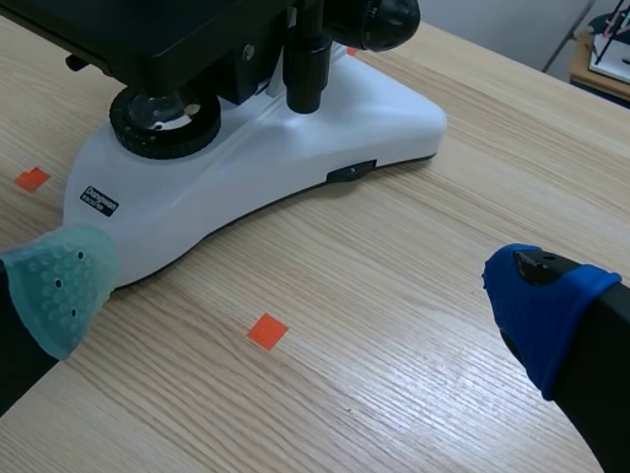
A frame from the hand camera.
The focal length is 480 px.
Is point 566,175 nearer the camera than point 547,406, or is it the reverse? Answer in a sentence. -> Between point 566,175 and point 547,406, the one closer to the camera is point 547,406.
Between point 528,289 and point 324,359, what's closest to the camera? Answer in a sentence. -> In the comparison between point 528,289 and point 324,359, the closer to the camera is point 528,289.
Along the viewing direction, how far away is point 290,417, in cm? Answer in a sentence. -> The z-distance from the camera to point 290,417 is 28.1 cm.
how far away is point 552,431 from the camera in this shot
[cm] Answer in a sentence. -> The distance from the camera to point 552,431 comes out to 28.5 cm.
